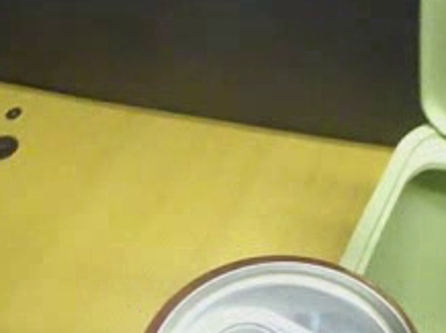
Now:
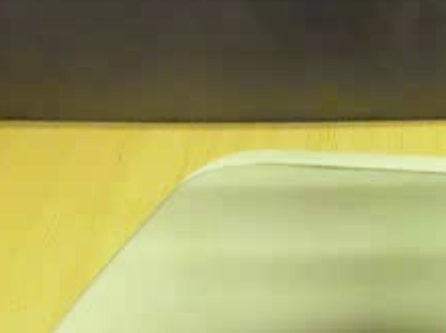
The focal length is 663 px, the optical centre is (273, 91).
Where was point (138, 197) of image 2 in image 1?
[269, 192]
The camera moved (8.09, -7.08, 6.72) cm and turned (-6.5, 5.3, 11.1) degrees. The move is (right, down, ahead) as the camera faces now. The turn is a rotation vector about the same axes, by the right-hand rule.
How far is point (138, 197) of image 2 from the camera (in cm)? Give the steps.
Same point in image 1: (269, 192)
Lens distortion: too large to triangulate
Estimated depth ≈ 64.1 cm
